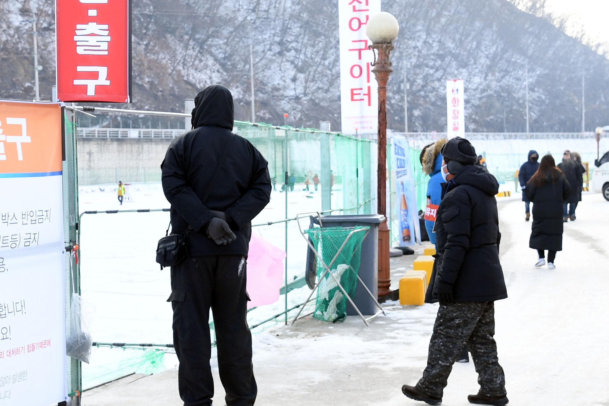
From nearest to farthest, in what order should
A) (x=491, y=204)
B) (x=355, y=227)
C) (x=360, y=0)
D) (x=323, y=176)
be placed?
(x=491, y=204) < (x=355, y=227) < (x=323, y=176) < (x=360, y=0)

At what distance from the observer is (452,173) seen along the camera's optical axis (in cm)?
571

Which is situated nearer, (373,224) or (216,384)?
(216,384)

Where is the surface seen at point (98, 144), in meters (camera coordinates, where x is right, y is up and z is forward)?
(-14.99, 4.27, 60.82)

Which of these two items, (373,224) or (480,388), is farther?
(373,224)

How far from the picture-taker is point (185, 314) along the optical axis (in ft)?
16.5

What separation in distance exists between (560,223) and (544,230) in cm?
25

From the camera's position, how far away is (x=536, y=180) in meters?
12.8

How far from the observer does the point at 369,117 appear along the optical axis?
49.7 feet

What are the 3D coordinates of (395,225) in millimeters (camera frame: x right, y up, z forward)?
(1887, -477, 17498)

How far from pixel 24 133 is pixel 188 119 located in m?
2.56

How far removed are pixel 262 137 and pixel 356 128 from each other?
6686 millimetres

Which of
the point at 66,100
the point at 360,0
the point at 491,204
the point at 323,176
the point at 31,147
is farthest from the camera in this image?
the point at 360,0

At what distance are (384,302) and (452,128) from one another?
2480cm

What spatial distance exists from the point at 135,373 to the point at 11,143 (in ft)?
8.89

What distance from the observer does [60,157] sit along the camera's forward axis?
5.01 m

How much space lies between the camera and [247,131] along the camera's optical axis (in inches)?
318

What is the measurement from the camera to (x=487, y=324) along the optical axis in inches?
219

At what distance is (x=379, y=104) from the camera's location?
35.8ft

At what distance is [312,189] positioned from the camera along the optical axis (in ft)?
34.2

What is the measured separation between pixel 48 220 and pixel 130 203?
33.9 m

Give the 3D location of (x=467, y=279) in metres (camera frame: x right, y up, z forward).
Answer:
(1.06, -0.49, 5.45)

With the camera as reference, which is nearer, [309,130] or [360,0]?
[309,130]
